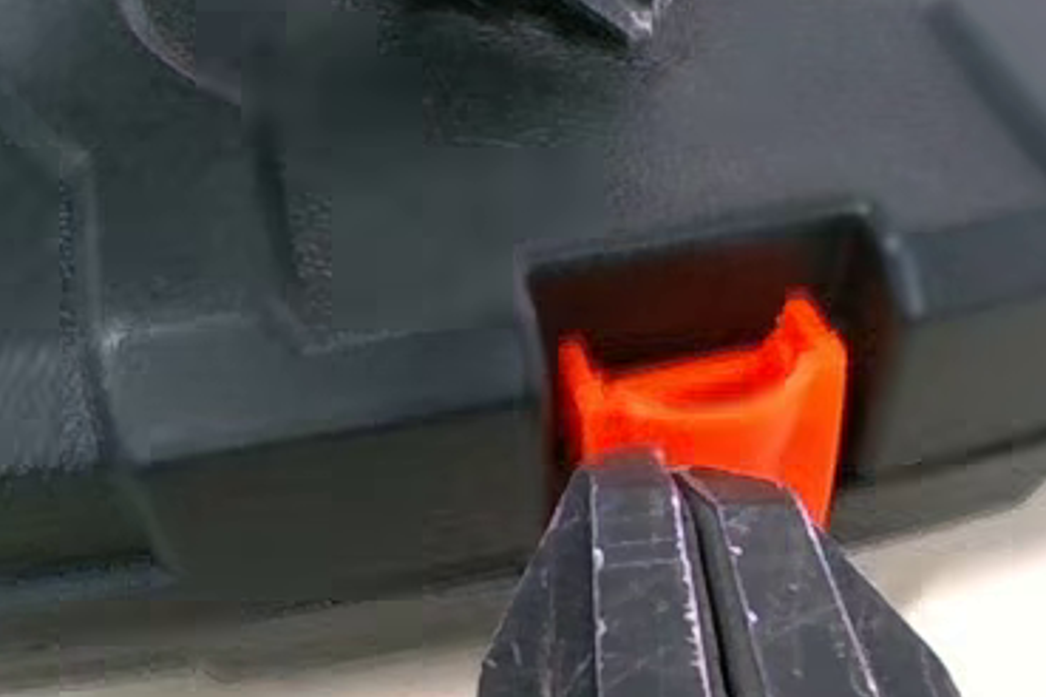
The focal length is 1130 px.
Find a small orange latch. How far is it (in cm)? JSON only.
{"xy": [701, 395], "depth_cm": 11.6}
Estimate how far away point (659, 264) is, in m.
0.11
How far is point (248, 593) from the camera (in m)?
0.12
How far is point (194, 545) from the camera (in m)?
0.11
